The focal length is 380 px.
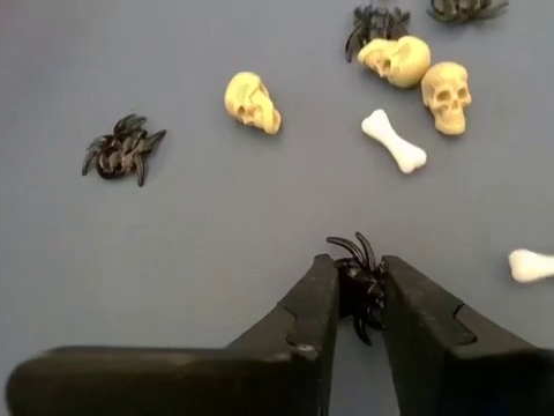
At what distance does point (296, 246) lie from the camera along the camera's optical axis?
118 millimetres

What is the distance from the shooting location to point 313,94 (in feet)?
0.455

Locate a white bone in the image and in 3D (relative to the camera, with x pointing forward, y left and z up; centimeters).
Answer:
(394, 140), at (12.1, -3.9, 2.2)

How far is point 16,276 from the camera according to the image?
13.2 centimetres

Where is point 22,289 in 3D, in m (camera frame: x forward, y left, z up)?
(0.130, 0.084, -0.027)

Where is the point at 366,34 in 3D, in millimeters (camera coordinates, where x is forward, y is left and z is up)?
(142, -35, 67)

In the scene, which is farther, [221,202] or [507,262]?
[221,202]

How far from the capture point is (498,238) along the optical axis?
0.108 metres

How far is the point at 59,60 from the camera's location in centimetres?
16.8

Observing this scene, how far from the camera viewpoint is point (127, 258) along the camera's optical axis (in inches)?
5.02

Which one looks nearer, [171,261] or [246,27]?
[171,261]

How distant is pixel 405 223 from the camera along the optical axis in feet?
0.376

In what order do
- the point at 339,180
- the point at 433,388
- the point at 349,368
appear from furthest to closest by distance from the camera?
1. the point at 339,180
2. the point at 349,368
3. the point at 433,388

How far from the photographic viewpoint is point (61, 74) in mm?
165

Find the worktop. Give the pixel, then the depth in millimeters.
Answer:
(110, 266), 128 millimeters

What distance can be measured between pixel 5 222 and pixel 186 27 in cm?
10.3

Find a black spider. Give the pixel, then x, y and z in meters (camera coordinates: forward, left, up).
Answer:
[358, 288], at (0.105, -0.023, -0.023)

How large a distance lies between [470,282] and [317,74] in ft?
0.300

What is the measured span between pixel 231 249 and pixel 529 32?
0.135m

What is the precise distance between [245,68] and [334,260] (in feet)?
0.281
